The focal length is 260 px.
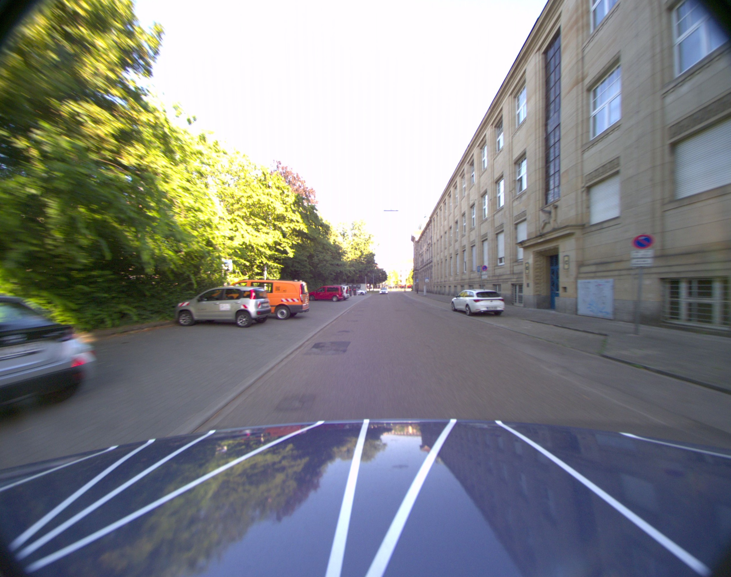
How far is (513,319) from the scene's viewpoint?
12.7 m

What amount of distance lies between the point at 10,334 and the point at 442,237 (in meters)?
45.3

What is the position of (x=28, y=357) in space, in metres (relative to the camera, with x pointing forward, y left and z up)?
(2.85, 3.77, -0.74)

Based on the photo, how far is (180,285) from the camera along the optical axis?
37.9 feet

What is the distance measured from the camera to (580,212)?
37.9 feet

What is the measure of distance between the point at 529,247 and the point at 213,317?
17.0m

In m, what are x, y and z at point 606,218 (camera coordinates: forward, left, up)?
(10.49, -9.79, 2.98)

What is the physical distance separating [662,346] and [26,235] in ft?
48.3

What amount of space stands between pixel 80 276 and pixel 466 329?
499 inches

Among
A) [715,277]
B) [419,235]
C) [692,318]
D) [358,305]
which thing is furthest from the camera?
[419,235]

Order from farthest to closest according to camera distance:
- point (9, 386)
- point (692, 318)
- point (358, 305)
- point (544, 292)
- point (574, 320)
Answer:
point (358, 305)
point (544, 292)
point (574, 320)
point (692, 318)
point (9, 386)

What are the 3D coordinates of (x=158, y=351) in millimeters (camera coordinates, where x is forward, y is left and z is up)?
(6599, 5356, -1552)

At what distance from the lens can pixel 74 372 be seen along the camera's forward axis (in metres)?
3.24

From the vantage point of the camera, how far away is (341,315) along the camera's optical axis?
16.1 m

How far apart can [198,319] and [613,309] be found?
620 inches

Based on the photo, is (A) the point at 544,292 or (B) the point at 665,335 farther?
(A) the point at 544,292

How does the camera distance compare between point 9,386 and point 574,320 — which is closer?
point 9,386

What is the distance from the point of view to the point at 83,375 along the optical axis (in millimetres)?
3309

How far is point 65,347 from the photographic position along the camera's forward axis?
3175 mm

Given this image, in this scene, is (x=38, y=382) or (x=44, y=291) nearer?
(x=38, y=382)

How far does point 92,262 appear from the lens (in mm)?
6817

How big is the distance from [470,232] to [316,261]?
58.0 ft

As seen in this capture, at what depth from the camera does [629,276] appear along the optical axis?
29.7 ft
